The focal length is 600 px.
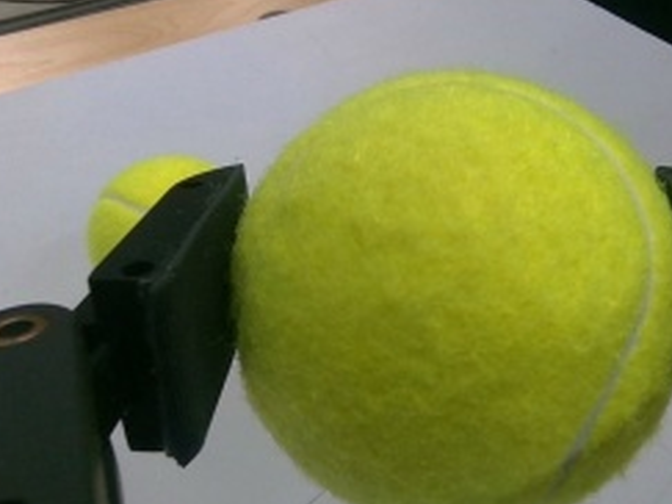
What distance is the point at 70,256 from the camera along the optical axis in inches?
11.51

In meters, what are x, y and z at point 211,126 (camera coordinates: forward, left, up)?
(0.367, 0.072, 0.074)

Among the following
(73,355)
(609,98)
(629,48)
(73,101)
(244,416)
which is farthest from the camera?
(629,48)

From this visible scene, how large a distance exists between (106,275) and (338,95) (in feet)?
1.114

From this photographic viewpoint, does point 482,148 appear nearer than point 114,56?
Yes

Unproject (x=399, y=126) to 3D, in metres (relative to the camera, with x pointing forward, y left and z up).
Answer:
(0.085, -0.009, 0.018)

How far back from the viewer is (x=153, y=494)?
0.718ft

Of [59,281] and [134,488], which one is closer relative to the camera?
[134,488]

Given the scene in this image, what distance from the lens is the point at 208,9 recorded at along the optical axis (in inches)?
20.10

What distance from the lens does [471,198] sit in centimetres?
7.7

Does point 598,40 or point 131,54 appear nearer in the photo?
point 131,54

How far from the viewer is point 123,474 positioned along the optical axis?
0.223m

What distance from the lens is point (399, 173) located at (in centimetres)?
8.1

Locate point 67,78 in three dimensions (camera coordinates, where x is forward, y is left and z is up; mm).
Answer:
(389, 162, 105)

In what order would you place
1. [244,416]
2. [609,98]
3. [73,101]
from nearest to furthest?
1. [244,416]
2. [73,101]
3. [609,98]

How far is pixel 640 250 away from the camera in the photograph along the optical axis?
8.0 centimetres

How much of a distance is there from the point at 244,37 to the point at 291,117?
0.333ft

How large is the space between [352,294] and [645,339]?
0.041 metres

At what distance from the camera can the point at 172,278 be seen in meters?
0.080

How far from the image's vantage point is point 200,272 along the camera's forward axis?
8.9 centimetres

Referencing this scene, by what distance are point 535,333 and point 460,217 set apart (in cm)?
1.8

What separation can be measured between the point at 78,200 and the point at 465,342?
0.284 m

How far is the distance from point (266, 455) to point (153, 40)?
35.5 cm
